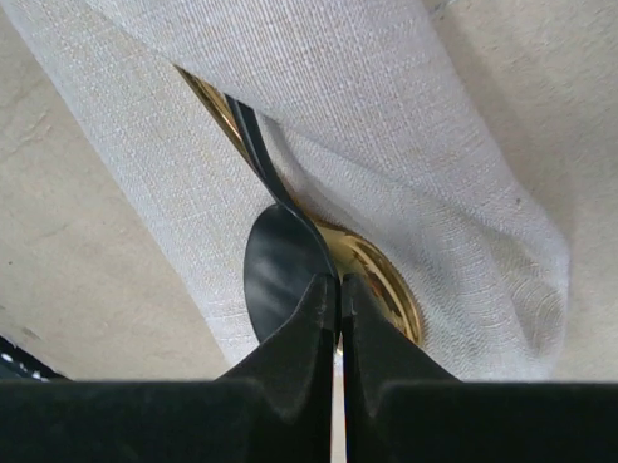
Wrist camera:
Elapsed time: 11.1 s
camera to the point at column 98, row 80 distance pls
roughly 16.1 cm
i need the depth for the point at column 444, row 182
roughly 13.3 cm
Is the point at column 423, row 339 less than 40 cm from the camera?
yes
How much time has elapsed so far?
11.1 seconds
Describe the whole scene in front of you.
A black spoon and a shiny gold-coloured one lie close together on a pale, woven cloth, with their handles running under a fold of it. The cloth rests on a beige surface, and the dark jaws of your gripper reach in from the bottom of the view. Something dark shows at the lower left edge.
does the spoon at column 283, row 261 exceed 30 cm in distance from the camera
no
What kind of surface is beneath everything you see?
It is a beige surface with faint darker markings.
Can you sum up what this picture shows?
Your dark gripper is positioned over a black and a gold-coloured spoon partly tucked into a folded whitish cloth.
